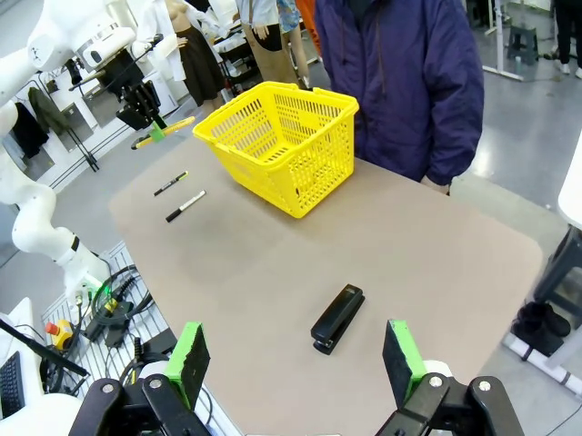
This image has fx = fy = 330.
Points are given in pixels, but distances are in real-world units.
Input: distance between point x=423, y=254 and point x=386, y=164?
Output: Around 30.6 cm.
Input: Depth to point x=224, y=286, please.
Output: Around 66.6 cm.
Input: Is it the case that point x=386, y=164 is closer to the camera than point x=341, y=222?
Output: No.
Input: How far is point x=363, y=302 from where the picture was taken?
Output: Around 54.9 cm.
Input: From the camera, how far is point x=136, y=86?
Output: Around 47.3 cm.
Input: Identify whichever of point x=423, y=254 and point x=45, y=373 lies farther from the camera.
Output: Point x=45, y=373.
